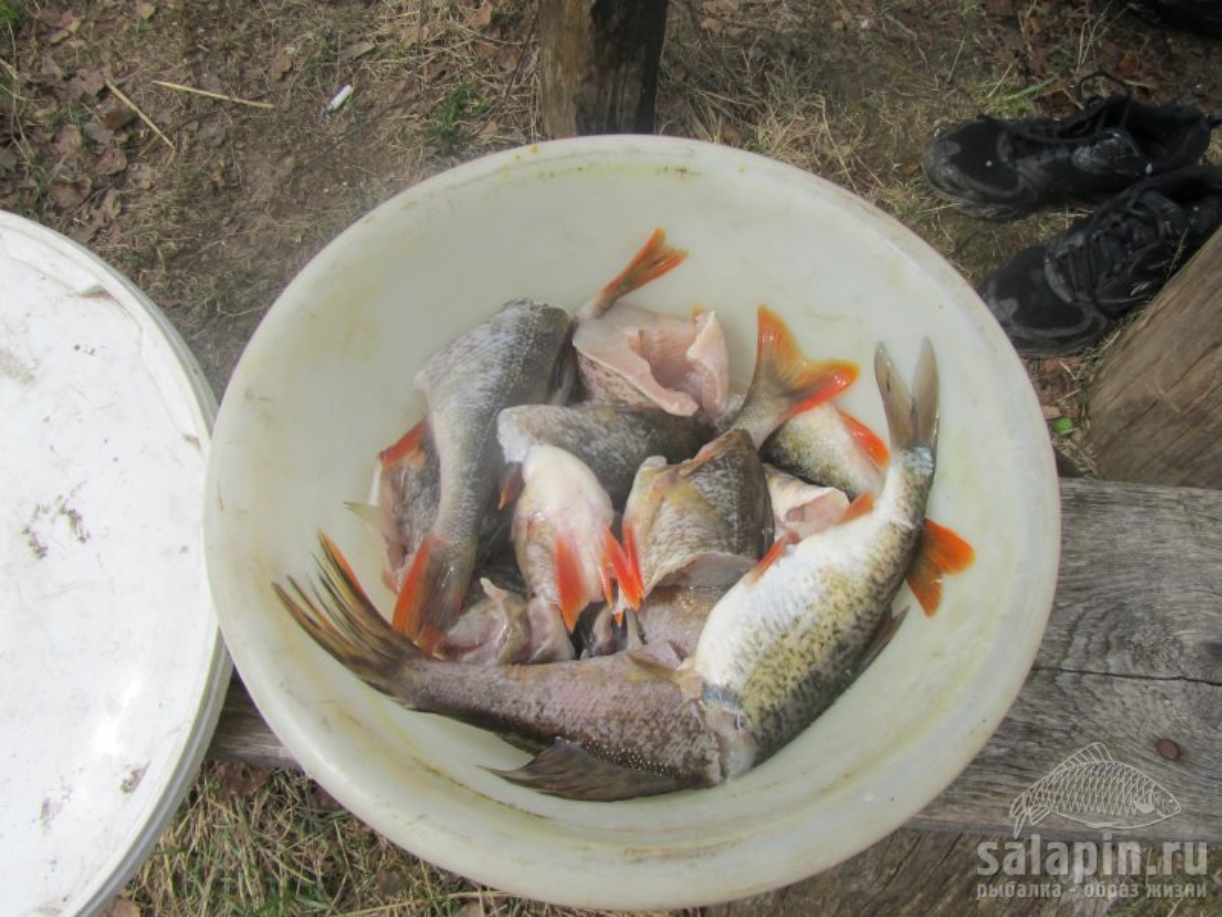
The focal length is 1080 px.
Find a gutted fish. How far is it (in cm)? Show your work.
Location: (817, 596)
Endpoints: (723, 755), (934, 358)
Size in pixels = √((934 - 723)² + (755 - 358)²) = 450 px
Actual size ≈ 20.0 cm
Distance from the camera = focal length · actual size / size in pixels = 1080 · 20.0 / 450 = 48.0 cm
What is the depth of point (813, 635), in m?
0.476
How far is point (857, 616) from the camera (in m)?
0.480
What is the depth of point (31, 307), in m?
0.631
